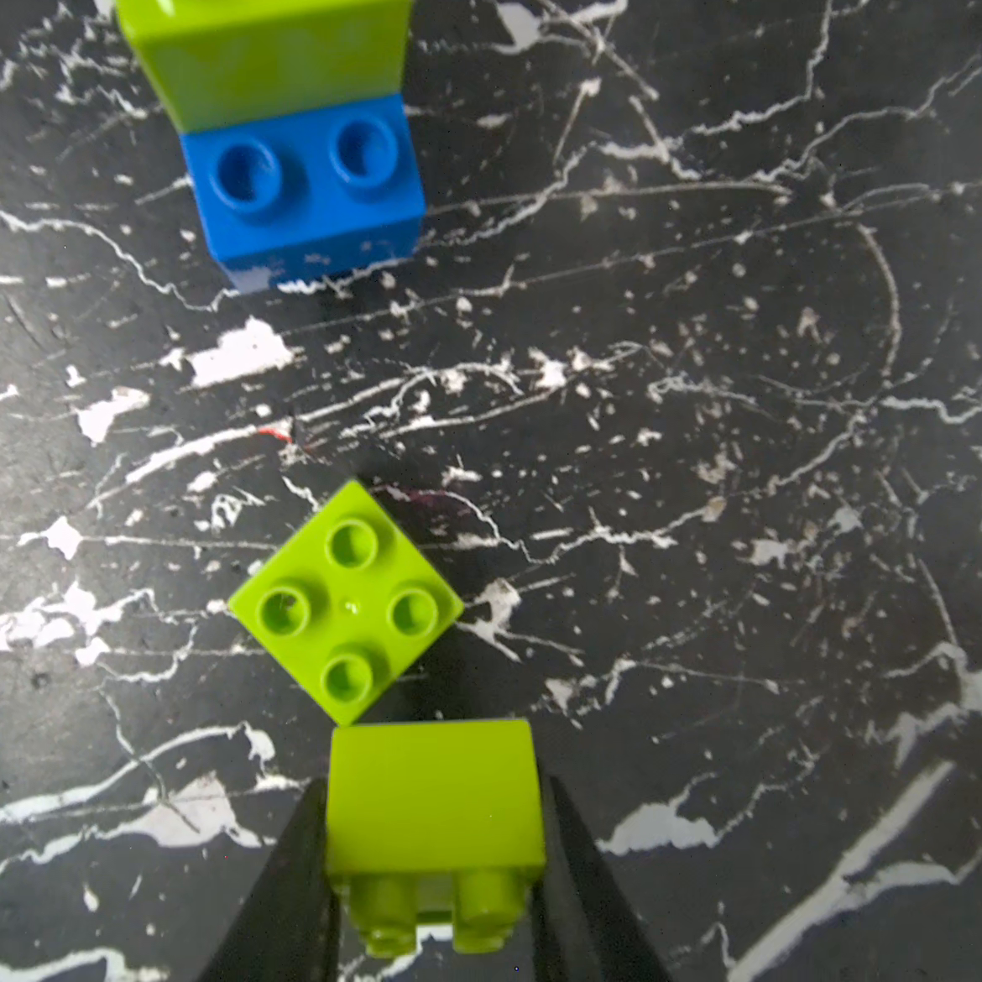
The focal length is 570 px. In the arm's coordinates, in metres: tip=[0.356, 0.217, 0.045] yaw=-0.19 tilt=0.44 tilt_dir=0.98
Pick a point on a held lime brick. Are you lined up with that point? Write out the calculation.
Held lime brick: pixel (431, 765)
Going straight down, the gripper lands at: (445, 807)
Gap right in the image ≈ -0.004 m
Gap up in the image ≈ 0.014 m
Image right, in the arm's axes = (cos(yaw), sin(yaw)) = (cos(-0.19), sin(-0.19)) = (0.982, -0.189)
Image up, in the arm's axes = (-sin(yaw), cos(yaw)) = (0.189, 0.982)
Move = gap right × image right + gap up × image up = -0.004 × (0.982, -0.189) + 0.014 × (0.189, 0.982) = (-0.001, 0.015) m
Goal = tip + move = (0.356, 0.217) + (-0.001, 0.015) = (0.355, 0.232) m
Distance to move = √((-0.001)² + 0.015²) = 0.015 m
Lined up (within 0.02 m)? 0.015 < 0.02, so yes
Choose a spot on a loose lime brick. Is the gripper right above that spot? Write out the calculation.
Loose lime brick: pixel (346, 604)
Going straight down, the gripper lands at: (445, 807)
Gap right in the image ≈ -0.016 m
Gap up in the image ≈ 0.030 m
Image right, in the arm's axes = (cos(yaw), sin(yaw)) = (cos(-0.19), sin(-0.19)) = (0.982, -0.189)
Image up, in the arm's axes = (-sin(yaw), cos(yaw)) = (0.189, 0.982)
Move = gap right × image right + gap up × image up = -0.016 × (0.982, -0.189) + 0.030 × (0.189, 0.982) = (-0.010, 0.032) m
Goal = tip + move = (0.356, 0.217) + (-0.010, 0.032) = (0.346, 0.249) m
Distance to move = √((-0.010)² + 0.032²) = 0.034 m
Lined up (within 0.02 m)? 0.034 ≥ 0.02, so no
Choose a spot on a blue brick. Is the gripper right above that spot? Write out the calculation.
Blue brick: pixel (310, 194)
Going straight down, the gripper lands at: (445, 807)
Gap right in the image ≈ -0.021 m
Gap up in the image ≈ 0.090 m
Image right, in the arm's axes = (cos(yaw), sin(yaw)) = (cos(-0.19), sin(-0.19)) = (0.982, -0.189)
Image up, in the arm's axes = (-sin(yaw), cos(yaw)) = (0.189, 0.982)
Move = gap right × image right + gap up × image up = -0.021 × (0.982, -0.189) + 0.090 × (0.189, 0.982) = (-0.004, 0.092) m
Goal = tip + move = (0.356, 0.217) + (-0.004, 0.092) = (0.352, 0.309) m
Distance to move = √((-0.004)² + 0.092²) = 0.092 m
Lined up (within 0.02 m)? 0.092 ≥ 0.02, so no
